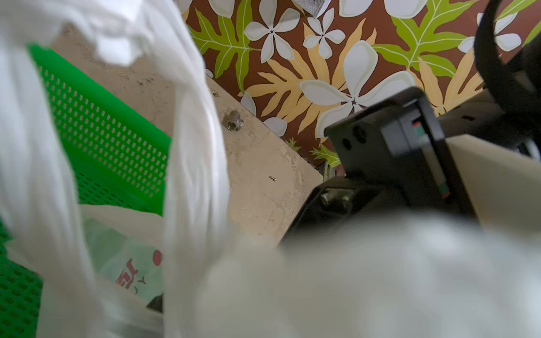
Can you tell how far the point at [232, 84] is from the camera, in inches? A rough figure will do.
29 inches from the camera.

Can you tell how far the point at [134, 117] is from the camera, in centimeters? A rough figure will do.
It's about 31 centimeters away.

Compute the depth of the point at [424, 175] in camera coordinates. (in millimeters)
100 millimeters.

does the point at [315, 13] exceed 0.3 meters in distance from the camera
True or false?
True.

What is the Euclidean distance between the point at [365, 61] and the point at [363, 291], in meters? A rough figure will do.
~0.65 meters

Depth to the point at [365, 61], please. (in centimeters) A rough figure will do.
62 centimeters or so.

